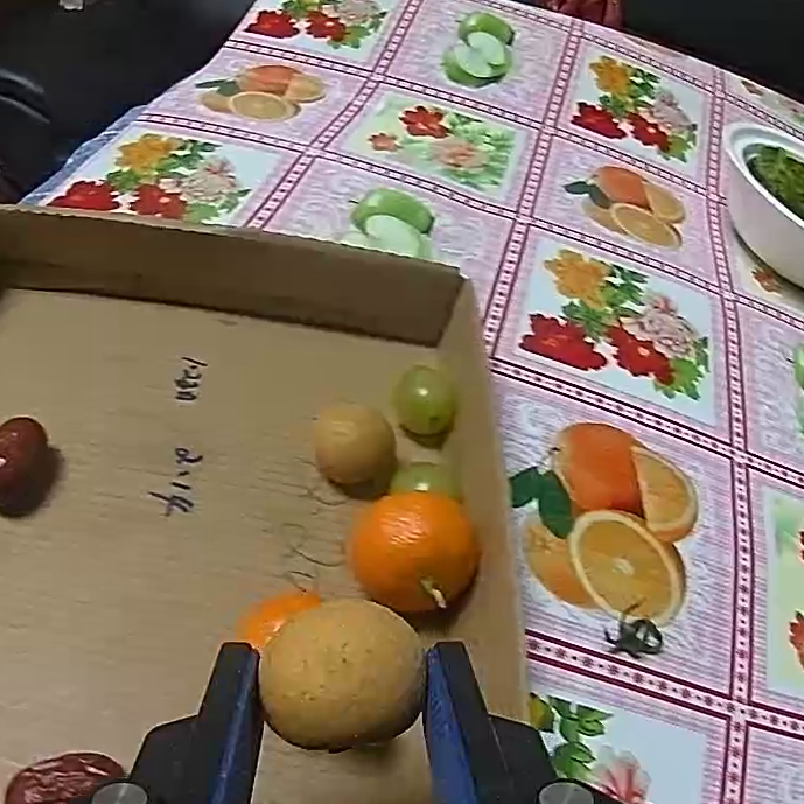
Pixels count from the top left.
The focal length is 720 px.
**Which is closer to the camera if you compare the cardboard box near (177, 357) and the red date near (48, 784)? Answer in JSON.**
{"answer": "red date"}

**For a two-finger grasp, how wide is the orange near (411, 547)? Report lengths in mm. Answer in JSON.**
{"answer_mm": 37}

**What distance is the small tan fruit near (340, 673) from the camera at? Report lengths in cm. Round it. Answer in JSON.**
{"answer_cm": 11}

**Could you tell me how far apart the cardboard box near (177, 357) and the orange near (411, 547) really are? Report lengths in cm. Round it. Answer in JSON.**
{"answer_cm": 13}

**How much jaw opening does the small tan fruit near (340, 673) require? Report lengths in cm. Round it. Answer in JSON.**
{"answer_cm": 3}

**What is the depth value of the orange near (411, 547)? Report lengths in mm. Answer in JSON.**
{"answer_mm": 194}

